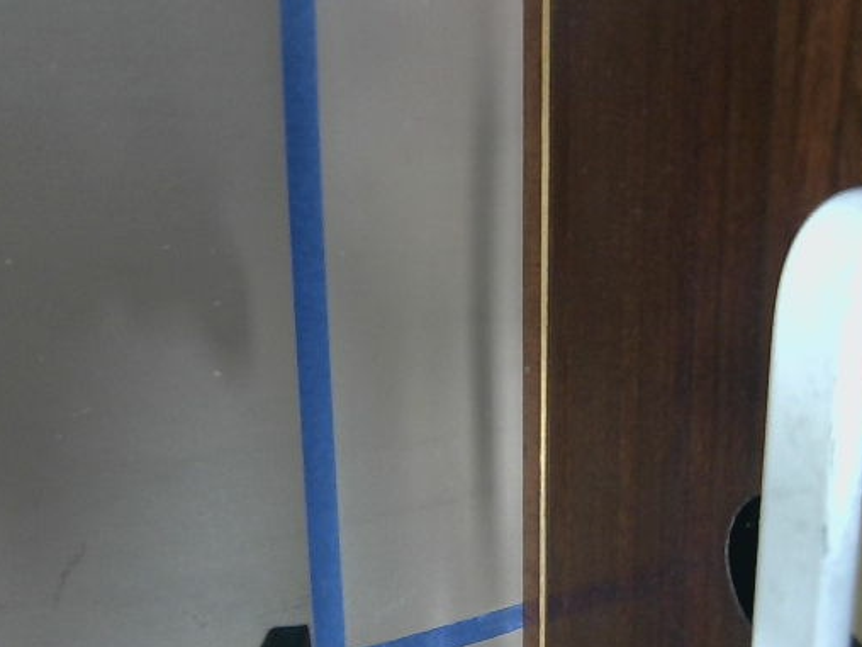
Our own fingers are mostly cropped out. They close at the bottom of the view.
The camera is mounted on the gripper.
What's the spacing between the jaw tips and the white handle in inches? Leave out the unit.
3.7
